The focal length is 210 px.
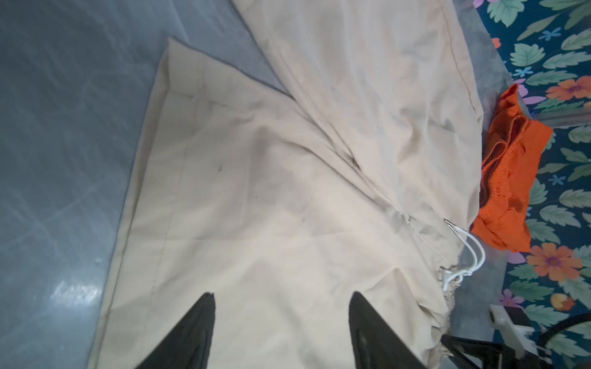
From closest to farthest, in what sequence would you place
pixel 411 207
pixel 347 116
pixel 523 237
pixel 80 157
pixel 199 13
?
1. pixel 80 157
2. pixel 199 13
3. pixel 347 116
4. pixel 411 207
5. pixel 523 237

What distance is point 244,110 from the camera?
181 mm

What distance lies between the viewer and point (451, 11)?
1.089ft

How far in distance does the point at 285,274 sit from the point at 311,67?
19.9cm

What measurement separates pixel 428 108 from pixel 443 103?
48mm

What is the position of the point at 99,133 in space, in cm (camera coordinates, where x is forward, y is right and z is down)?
(13.7, -12.2, -3.3)

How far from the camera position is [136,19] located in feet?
0.47

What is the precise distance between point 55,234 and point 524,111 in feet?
2.99

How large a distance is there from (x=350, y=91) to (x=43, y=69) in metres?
0.25

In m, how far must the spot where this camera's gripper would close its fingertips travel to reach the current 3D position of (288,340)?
0.16

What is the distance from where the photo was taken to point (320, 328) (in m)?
0.24

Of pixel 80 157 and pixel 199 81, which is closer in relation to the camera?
pixel 80 157

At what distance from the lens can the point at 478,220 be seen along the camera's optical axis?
0.41 m

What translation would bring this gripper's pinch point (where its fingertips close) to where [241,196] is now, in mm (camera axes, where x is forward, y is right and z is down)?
(90, -37, -43)

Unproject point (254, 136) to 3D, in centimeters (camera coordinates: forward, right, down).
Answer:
(18.7, -2.7, -4.3)

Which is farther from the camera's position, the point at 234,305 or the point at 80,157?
the point at 234,305

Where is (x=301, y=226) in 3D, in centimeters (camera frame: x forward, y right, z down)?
(21.7, 1.9, 3.9)

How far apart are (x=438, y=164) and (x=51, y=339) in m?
0.46

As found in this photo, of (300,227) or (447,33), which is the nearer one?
(300,227)

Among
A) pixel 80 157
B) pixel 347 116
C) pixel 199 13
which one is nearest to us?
pixel 80 157

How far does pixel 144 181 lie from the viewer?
150 millimetres

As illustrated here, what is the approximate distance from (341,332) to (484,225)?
0.40m

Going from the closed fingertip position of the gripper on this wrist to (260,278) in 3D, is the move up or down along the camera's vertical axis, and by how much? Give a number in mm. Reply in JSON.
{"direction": "down", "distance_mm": 32}

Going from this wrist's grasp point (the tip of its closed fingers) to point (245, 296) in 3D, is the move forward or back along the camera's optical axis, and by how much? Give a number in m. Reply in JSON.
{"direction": "forward", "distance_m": 0.099}

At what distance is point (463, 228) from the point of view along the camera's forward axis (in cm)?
35.7

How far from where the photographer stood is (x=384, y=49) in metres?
0.26

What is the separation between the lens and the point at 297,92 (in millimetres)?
204
